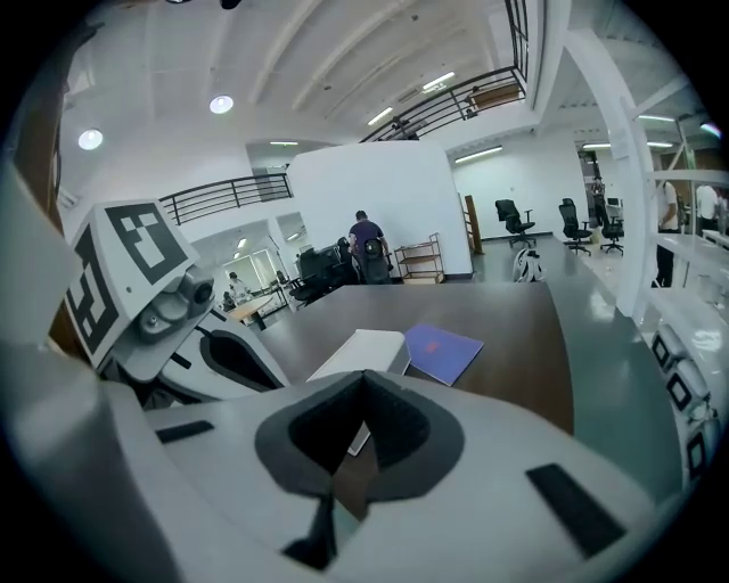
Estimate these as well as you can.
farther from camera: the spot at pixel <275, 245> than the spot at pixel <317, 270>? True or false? true
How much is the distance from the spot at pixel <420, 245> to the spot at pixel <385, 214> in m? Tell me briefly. ~0.89 m
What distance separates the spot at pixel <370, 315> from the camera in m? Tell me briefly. About 0.71 m.
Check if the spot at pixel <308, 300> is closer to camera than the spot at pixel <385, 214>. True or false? false
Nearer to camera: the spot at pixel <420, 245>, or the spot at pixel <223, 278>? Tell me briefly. Pretty sure it's the spot at pixel <420, 245>.
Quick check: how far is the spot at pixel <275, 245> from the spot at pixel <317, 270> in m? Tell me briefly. Roughly 1.65 m.
